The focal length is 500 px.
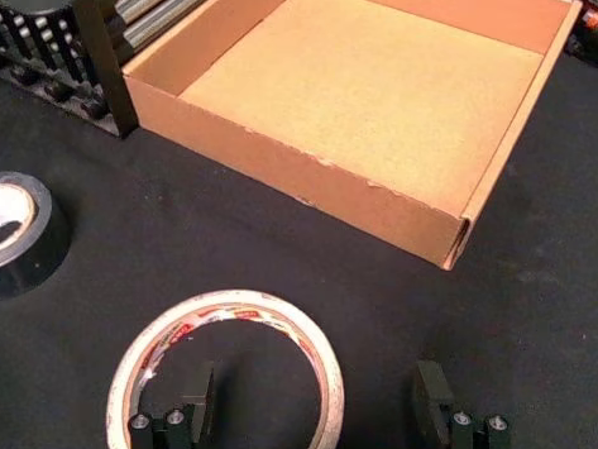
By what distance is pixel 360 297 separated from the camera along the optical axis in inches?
8.99

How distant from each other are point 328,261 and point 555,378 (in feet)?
0.359

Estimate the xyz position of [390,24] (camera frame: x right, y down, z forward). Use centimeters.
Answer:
(6.6, -14.6, 36.2)

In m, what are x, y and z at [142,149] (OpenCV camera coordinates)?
(-0.091, -0.043, 0.288)

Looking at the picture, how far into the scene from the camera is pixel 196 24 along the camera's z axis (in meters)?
0.307

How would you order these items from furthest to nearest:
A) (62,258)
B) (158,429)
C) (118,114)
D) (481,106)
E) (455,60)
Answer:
(455,60), (481,106), (118,114), (62,258), (158,429)

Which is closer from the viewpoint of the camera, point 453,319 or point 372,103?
point 453,319

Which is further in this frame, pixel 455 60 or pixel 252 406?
pixel 455 60

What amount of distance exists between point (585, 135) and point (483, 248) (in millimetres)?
112

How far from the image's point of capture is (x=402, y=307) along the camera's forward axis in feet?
0.738

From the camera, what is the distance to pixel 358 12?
1.221 feet

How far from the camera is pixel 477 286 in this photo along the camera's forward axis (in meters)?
0.231

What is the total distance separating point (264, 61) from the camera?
33.7 centimetres

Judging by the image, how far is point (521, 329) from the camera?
0.715ft

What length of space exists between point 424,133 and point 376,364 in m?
0.147

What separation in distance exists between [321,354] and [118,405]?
0.084m

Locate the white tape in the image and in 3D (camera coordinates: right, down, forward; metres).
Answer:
(224,380), at (-0.031, 0.065, 0.207)

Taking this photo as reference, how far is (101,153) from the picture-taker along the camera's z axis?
287 millimetres
